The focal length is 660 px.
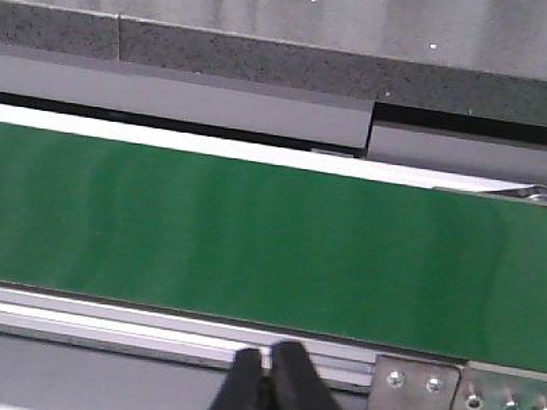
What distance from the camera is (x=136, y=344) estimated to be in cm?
28.6

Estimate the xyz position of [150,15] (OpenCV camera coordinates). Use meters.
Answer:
(-0.102, -0.157, 0.555)

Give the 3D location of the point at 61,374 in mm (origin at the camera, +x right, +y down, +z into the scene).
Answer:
(-107, 85, 335)

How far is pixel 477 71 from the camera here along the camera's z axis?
531 millimetres

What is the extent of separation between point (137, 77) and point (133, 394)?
322mm

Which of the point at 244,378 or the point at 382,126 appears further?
the point at 382,126

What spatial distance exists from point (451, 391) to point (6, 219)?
219mm

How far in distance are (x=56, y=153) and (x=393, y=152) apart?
0.307 metres

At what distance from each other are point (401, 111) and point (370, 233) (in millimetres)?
253

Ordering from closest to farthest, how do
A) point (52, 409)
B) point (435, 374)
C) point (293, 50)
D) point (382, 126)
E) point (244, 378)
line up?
1. point (244, 378)
2. point (435, 374)
3. point (52, 409)
4. point (293, 50)
5. point (382, 126)

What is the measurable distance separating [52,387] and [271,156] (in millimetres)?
295

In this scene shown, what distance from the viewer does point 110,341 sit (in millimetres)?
289

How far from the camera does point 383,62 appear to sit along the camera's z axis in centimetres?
53.6

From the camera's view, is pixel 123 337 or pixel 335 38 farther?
pixel 335 38

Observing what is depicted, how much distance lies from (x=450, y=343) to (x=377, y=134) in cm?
32.4

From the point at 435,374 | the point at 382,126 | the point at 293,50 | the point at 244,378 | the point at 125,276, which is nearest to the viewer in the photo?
the point at 244,378

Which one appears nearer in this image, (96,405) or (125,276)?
(125,276)

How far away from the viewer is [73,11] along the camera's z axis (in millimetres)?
542

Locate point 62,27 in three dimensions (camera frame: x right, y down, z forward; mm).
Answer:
(-173, -145, 549)

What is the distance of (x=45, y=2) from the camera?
550 mm

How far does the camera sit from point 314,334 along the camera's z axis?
0.277 m

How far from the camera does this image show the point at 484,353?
0.276 meters

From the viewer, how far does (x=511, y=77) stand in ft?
1.739
